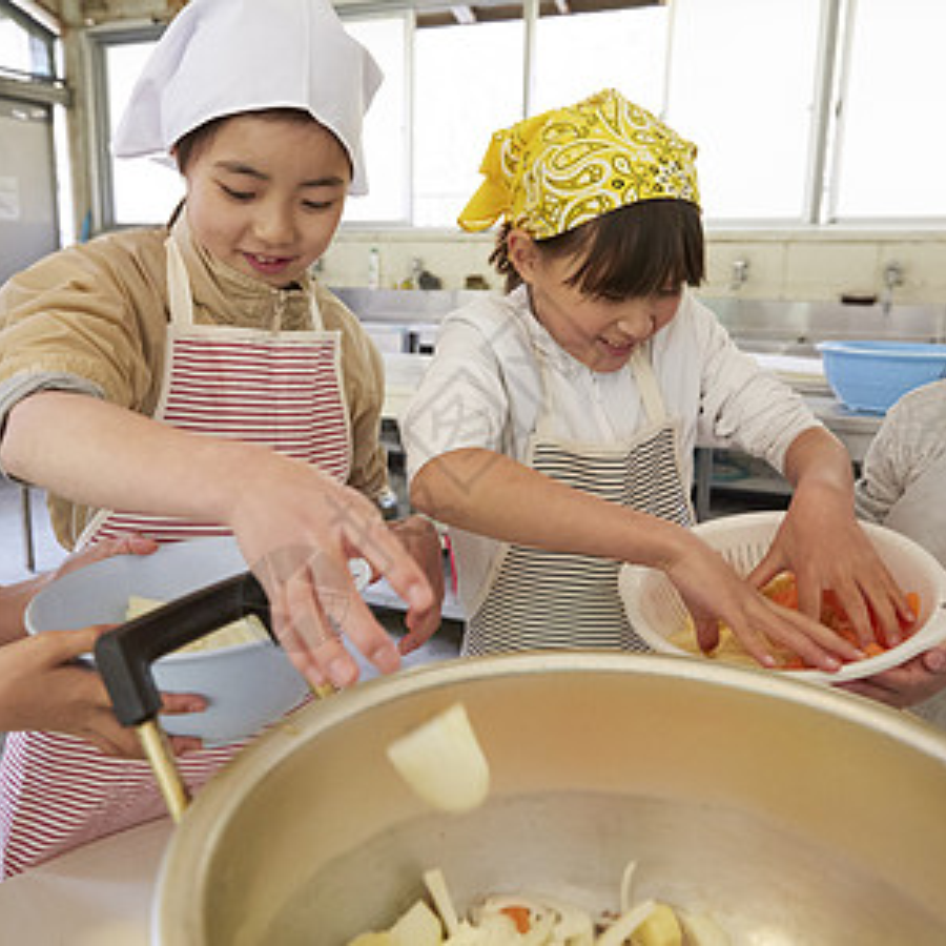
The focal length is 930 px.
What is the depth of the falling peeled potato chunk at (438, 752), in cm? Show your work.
Endpoints: (420, 725), (475, 808)
True size ≈ 5.6 cm
Apparent size = sqrt((475 - 420)^2 + (808 - 725)^2) = 100 px
Distance from the camera = focal length * true size / apparent size = 930 * 5.6 / 100 = 52.1 cm
